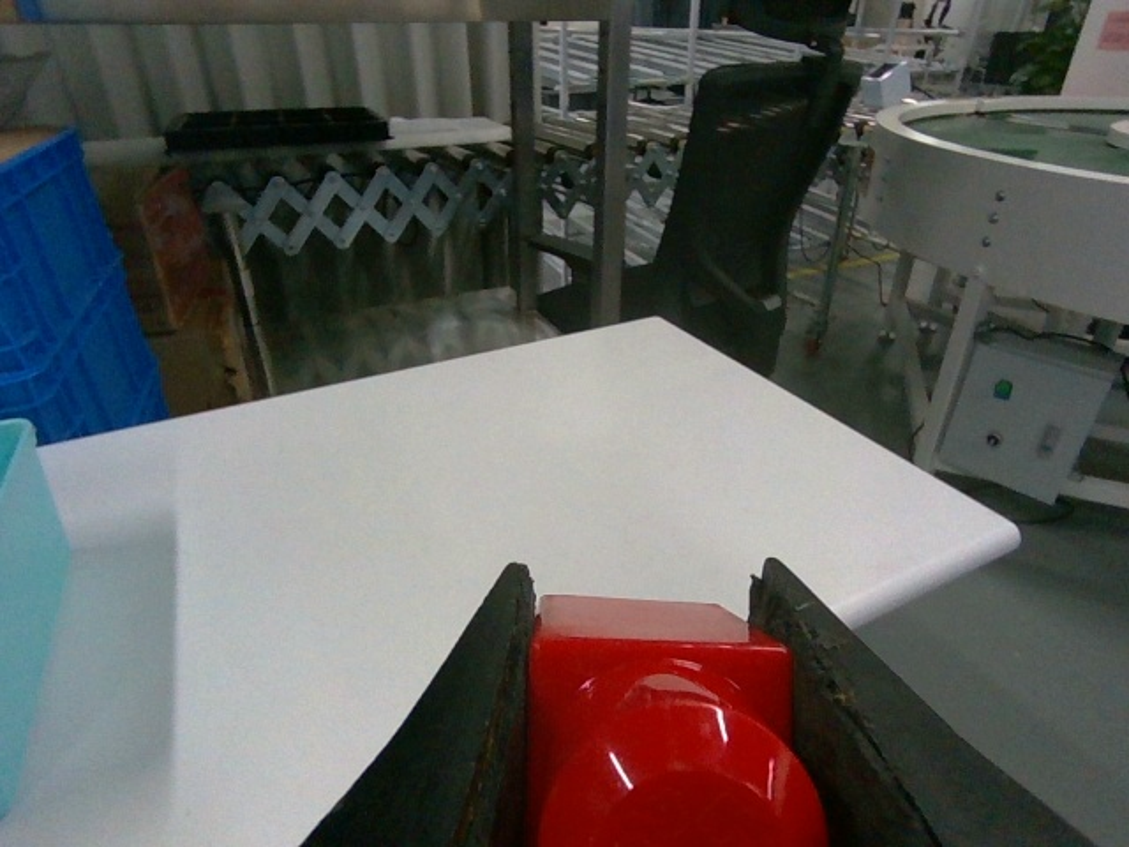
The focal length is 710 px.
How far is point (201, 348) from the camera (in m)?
1.123
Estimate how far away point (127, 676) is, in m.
0.421
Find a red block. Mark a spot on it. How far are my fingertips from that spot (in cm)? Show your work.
Where the fingertips would meet: pixel (637, 602), depth ≈ 10.1 cm
Red block: pixel (664, 713), depth ≈ 7.0 cm
Ahead = object depth − fingertip depth = 7.0 − 10.1 = -3.1 cm
Right of the fingertips ≈ 0.0 cm
Down from the fingertips ≈ 0.4 cm
Straight-line distance = √(ahead² + right² + down²) = √((-3.1)² + 0.0² + 0.4²) = 3.1 cm
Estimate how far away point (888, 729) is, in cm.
6.9
